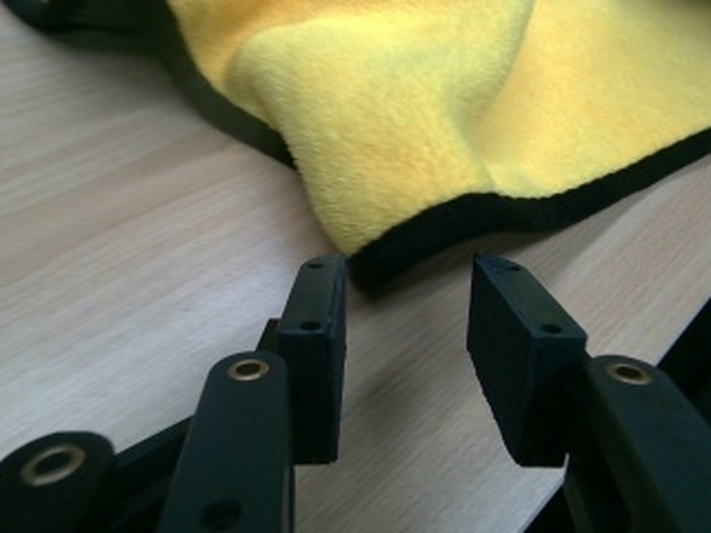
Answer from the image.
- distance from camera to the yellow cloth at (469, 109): 0.17 m
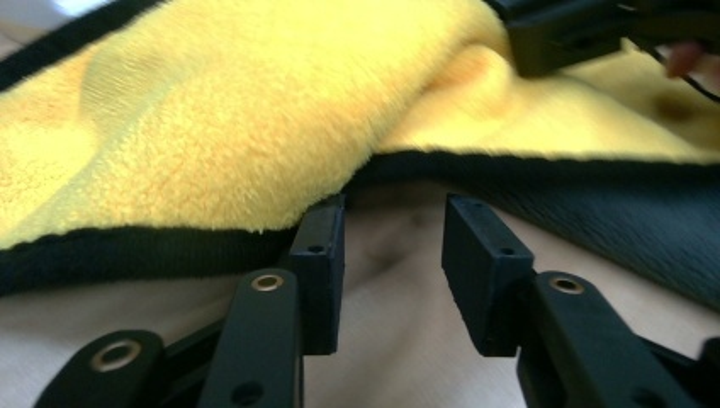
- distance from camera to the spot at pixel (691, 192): 0.16 m
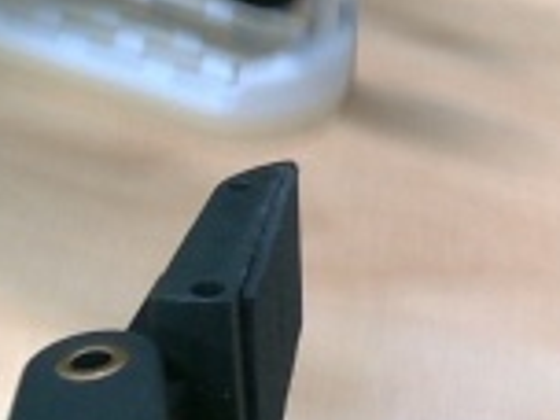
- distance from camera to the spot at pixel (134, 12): 0.27 m
